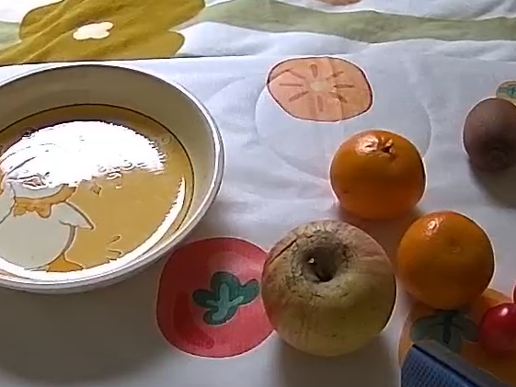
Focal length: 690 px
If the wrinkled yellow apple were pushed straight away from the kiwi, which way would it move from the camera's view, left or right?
left
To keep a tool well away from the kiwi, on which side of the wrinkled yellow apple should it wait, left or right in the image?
left
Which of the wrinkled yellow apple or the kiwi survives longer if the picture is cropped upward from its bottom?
the kiwi
